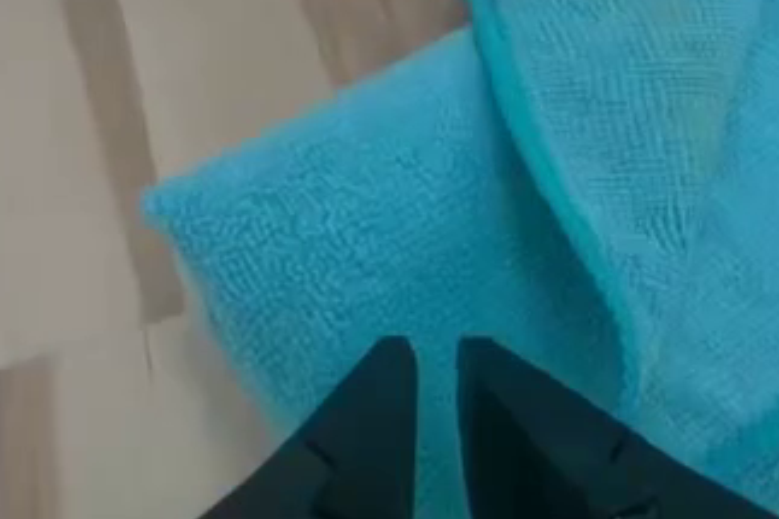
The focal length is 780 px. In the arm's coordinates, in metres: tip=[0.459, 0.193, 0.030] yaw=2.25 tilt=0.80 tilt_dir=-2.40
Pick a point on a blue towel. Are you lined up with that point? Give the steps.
Blue towel: at (756, 141)
Going straight down, the gripper lands at: (426, 423)
Error right in the image ≈ 0.066 m
Error up in the image ≈ 0.052 m
Image right, in the arm's axes = (cos(yaw), sin(yaw)) = (cos(2.25), sin(2.25)) = (-0.628, 0.778)
Image up, in the arm's axes = (-sin(yaw), cos(yaw)) = (-0.778, -0.628)
Move = error right · image right + error up · image up = 0.066 · (-0.628, 0.778) + 0.052 · (-0.778, -0.628) = (-0.082, 0.019) m
Target = tip + move = (0.459, 0.193) + (-0.082, 0.019) = (0.377, 0.212) m
Length of the move = √((-0.082)² + 0.019²) = 0.084 m
Lined up (within 0.02 m)? 0.084 ≥ 0.02, so no
